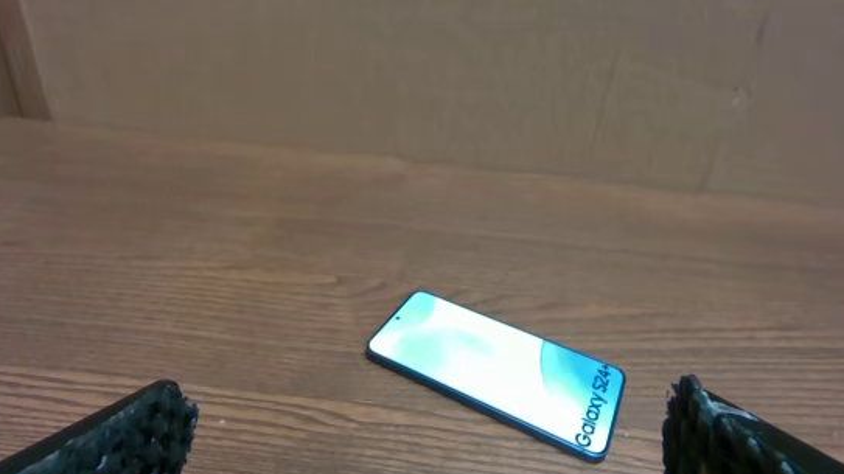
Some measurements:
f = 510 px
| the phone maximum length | 15.7 centimetres |
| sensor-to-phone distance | 31.2 centimetres |
